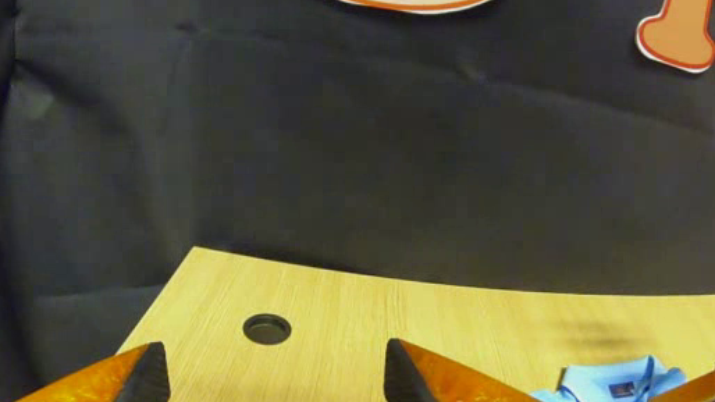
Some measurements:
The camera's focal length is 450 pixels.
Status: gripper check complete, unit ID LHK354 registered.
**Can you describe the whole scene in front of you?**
A light wooden table with a round dark hole near one corner stands against a black fabric backdrop. A light blue collared garment lies at the lower right, and orange-and-black gripper fingers show along the bottom edge. Parts of tan cutouts with orange and white borders are visible on the backdrop at the top.

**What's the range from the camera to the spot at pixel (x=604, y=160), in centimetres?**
~48.6cm

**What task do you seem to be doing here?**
Possibly handling or folding clothing

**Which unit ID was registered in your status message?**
The registered unit ID is LHK354.

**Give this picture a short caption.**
Blue garment on a wooden table

